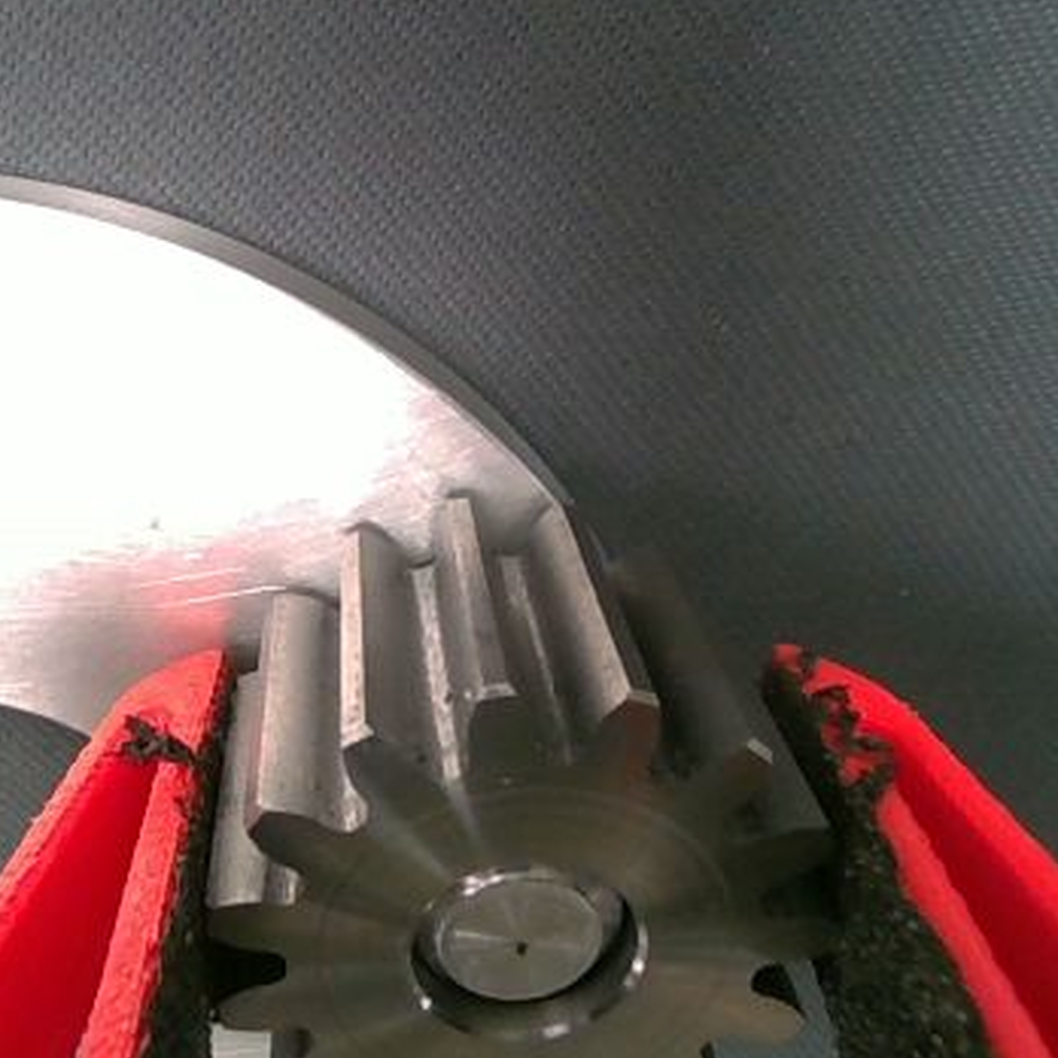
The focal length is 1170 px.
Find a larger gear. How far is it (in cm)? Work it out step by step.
Pixel: (515, 834)
Edges: (220, 814), (822, 814)
Span in pixels = 822 − 220 = 602 px
Actual span ≈ 4.0 cm
Depth = focal length × actual span ÷ span in pixels = 1170 × 4.0 ÷ 602 = 7.8 cm
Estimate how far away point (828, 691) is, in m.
0.081
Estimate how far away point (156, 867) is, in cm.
7.1
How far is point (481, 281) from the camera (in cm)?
9.2
